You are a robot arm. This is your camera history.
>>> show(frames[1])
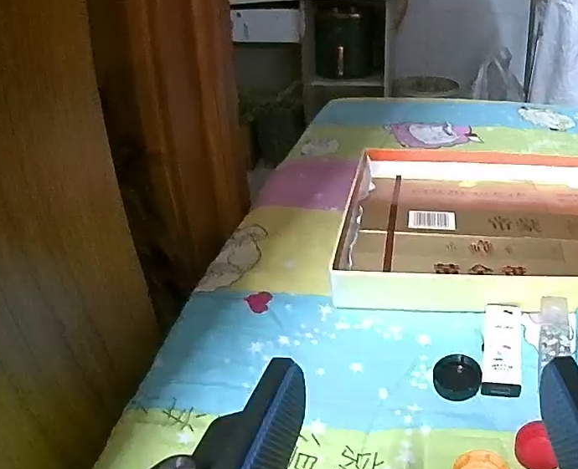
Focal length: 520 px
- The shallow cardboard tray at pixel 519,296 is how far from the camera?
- 33.6 cm
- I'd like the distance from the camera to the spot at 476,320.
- 34.4 cm
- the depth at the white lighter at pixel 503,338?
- 31.3 cm
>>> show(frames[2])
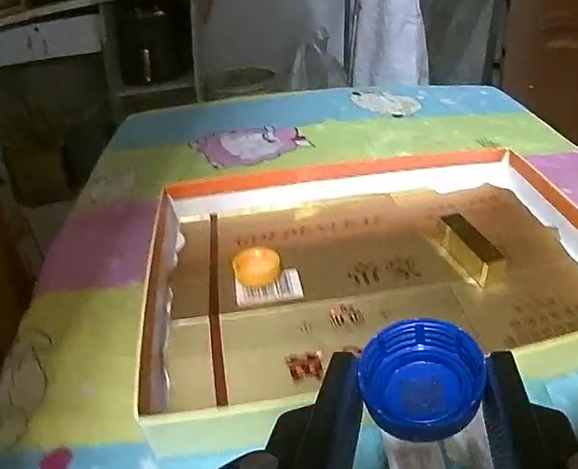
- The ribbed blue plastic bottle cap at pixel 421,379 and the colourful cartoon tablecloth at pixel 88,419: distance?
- 21.0 cm
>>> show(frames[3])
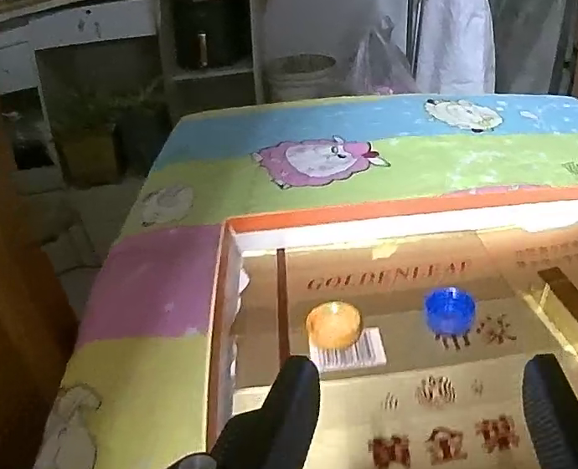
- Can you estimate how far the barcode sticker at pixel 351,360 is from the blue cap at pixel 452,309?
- 6.6 cm
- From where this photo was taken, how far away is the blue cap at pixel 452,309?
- 28.4 cm
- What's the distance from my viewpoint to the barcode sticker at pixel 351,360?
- 27.8 cm
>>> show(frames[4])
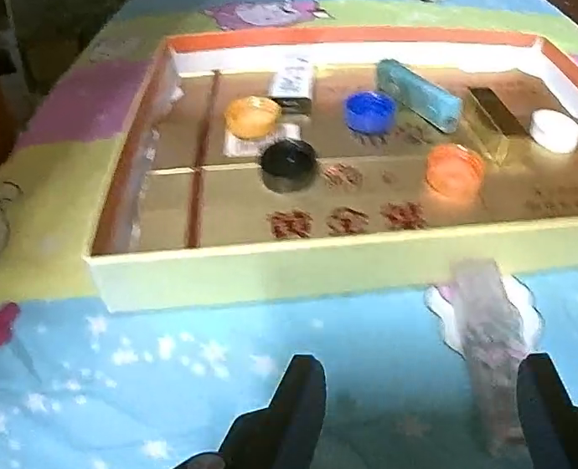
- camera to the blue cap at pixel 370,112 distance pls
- 29.1 cm
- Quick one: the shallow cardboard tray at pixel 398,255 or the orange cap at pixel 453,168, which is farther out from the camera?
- the orange cap
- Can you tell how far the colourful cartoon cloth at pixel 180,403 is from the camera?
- 18.2 cm
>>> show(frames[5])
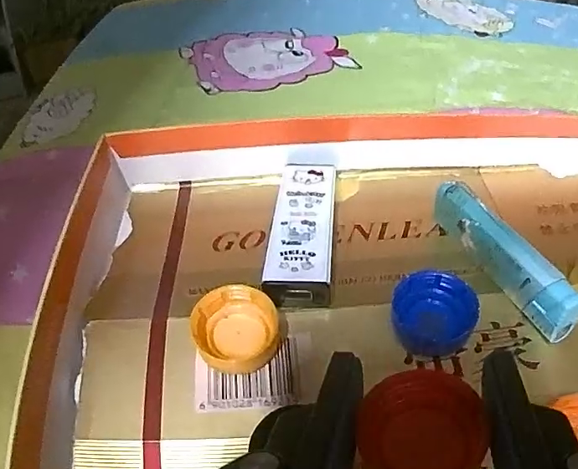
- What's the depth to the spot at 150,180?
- 24.8 cm
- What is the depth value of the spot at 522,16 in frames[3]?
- 147.7 cm
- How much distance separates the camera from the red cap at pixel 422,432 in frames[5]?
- 10.6 cm
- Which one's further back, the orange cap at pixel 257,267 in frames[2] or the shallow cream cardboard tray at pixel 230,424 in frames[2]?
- the orange cap
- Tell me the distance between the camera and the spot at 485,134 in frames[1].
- 64.9 cm
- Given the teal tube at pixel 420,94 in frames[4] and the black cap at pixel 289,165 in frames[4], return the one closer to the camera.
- the black cap
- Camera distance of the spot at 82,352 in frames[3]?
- 31.4 cm
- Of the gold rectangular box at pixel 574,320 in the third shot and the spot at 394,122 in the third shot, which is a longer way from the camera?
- the spot at 394,122 in the third shot
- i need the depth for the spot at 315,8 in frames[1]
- 183.7 cm
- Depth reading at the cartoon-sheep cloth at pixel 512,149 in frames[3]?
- 49.1 cm
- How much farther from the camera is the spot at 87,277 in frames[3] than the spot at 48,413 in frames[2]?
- 121.2 cm
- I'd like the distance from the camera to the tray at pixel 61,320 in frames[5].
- 17.4 cm
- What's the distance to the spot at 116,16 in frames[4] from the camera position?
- 52.1 cm
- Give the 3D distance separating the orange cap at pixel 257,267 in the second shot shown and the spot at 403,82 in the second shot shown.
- 136.6 cm
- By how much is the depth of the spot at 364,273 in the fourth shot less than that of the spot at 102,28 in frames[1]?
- 14.1 cm
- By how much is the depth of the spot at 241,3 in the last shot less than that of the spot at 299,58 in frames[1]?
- 154.8 cm
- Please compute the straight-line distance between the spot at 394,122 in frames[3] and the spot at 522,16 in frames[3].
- 126.8 cm
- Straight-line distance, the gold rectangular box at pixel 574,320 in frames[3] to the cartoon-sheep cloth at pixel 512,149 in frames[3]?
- 28.0 cm
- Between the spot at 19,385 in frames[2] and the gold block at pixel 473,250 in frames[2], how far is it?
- 30.2 cm
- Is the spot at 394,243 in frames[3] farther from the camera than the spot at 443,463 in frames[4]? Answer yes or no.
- yes
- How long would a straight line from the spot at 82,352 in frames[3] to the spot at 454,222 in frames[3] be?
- 28.0 cm
